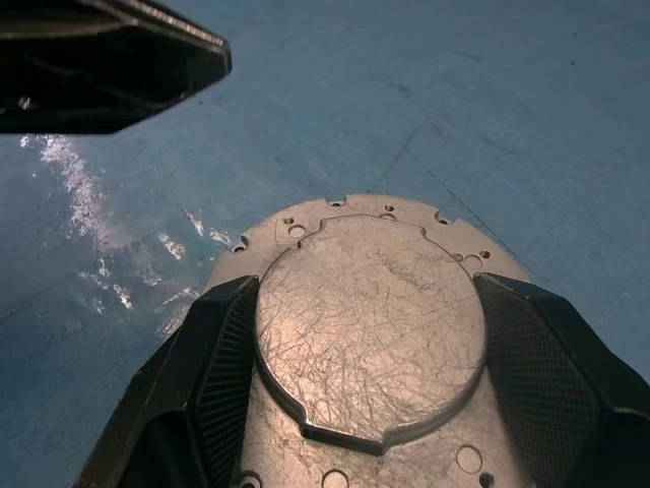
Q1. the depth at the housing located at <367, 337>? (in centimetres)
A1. 9.2 cm.

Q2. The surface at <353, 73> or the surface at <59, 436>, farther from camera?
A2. The surface at <353, 73>.

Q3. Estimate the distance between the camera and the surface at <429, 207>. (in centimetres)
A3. 13.1 cm.

